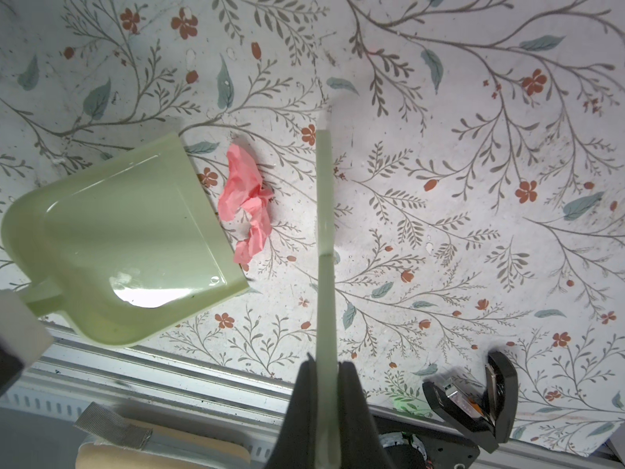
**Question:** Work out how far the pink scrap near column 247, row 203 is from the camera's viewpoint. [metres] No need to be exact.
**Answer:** About 0.21 m.

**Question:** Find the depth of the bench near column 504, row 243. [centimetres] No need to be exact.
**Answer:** Approximately 22 cm.

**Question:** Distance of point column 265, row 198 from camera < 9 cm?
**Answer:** no

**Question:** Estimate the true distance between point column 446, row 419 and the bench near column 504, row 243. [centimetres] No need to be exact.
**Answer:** Around 18 cm, point to point.

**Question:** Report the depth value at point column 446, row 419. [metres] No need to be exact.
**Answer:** About 0.26 m from the camera.

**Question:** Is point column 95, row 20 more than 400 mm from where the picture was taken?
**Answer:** no

